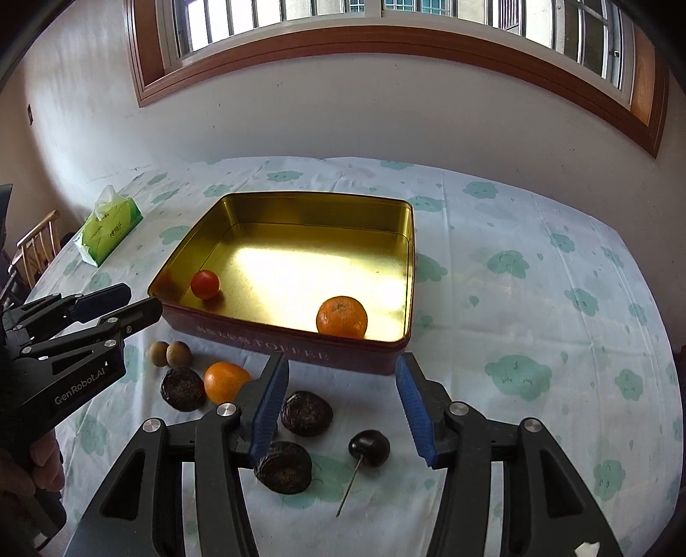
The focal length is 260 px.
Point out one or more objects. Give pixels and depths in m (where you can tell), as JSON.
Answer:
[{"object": "wooden chair", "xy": [41, 244]}, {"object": "cherry", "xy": [368, 448], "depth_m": 0.147}]

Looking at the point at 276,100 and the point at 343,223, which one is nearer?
the point at 343,223

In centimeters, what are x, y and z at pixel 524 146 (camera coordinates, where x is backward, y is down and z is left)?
(-41.6, -31.9, -40.1)

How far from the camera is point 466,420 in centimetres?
6.8

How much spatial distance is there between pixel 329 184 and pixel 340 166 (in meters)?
0.067

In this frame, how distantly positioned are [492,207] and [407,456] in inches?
14.51

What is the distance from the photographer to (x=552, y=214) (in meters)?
0.347

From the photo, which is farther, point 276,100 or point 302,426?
point 276,100

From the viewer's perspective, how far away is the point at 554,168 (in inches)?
16.34

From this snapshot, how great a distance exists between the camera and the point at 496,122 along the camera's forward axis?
0.404m

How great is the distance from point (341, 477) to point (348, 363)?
8.7 cm

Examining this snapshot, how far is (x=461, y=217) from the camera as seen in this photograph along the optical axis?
13.14 inches

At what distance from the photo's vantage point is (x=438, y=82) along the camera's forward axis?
38.6cm

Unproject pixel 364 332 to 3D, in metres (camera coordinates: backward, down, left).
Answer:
(-0.206, 0.033, -0.017)

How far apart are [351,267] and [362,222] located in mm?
64

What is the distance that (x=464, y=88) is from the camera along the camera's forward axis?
1.229 feet

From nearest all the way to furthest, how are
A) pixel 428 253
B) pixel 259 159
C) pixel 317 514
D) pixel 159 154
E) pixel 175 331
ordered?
pixel 317 514
pixel 175 331
pixel 428 253
pixel 259 159
pixel 159 154

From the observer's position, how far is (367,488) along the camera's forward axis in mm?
144
